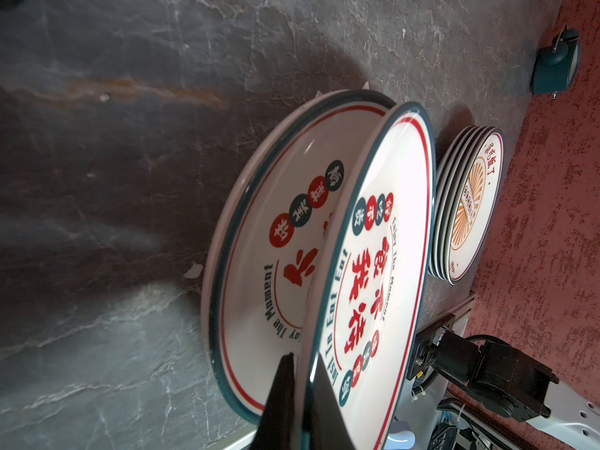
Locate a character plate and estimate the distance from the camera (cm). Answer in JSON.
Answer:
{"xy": [383, 273], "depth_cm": 17.3}

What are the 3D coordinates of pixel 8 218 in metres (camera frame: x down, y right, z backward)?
(-0.002, -0.091, -0.079)

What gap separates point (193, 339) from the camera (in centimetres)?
13.4

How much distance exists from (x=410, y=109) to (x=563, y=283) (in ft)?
2.407

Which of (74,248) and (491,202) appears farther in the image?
(491,202)

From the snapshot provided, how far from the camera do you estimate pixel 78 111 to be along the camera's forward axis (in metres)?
0.084

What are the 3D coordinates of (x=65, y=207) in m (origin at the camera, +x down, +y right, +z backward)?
(-0.006, -0.081, -0.087)

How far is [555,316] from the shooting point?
1.898 feet

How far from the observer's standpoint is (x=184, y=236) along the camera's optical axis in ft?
0.385

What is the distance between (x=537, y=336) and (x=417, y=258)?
2.116 feet

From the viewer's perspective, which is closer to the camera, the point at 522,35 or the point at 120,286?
the point at 120,286

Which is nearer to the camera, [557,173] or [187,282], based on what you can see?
[187,282]

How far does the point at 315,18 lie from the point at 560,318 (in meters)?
0.787

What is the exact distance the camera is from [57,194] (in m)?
0.085

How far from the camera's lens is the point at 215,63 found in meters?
0.108

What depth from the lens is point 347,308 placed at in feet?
0.417

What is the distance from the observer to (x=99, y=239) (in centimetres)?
9.6

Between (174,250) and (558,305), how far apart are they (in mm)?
810
